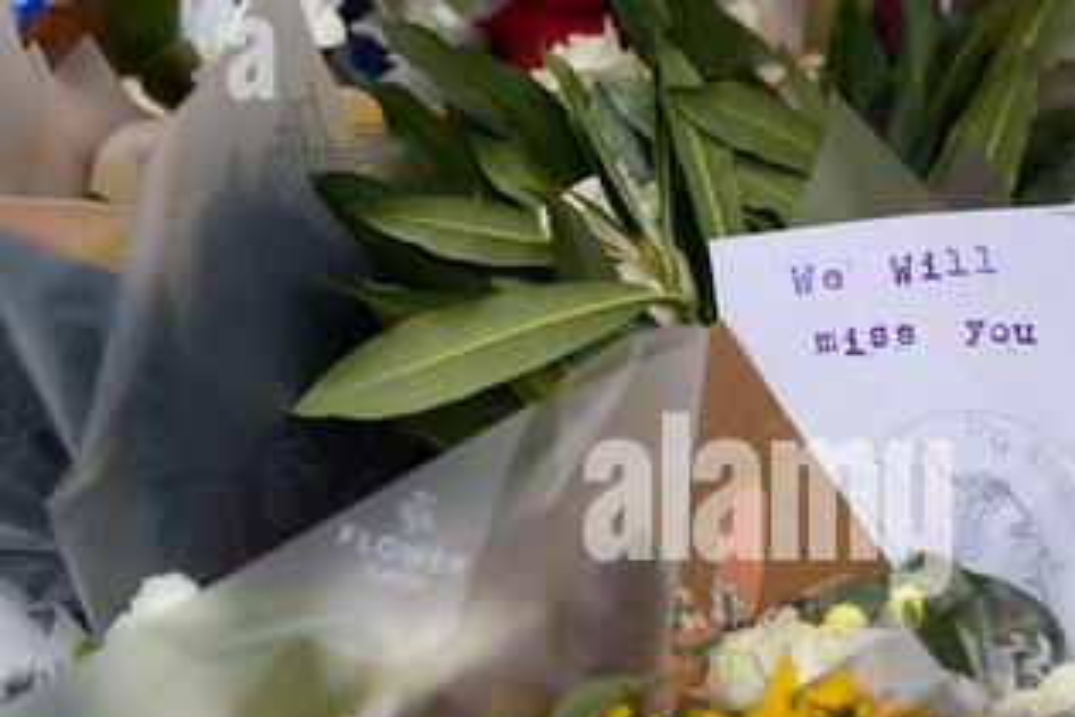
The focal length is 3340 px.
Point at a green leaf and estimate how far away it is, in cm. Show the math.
Location: (472, 349)
Edge pixels: (295, 411), (660, 295)
Apparent size = √((660 − 295)² + (411 − 295)²) = 383 px
True size ≈ 14.4 cm
Depth = focal length × true size / apparent size = 3340 × 14.4 / 383 = 125.6 cm
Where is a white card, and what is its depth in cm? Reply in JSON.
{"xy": [984, 397], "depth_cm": 124.4}
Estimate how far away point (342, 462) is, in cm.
129.3
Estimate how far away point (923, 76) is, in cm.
143.9
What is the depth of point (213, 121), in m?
1.235
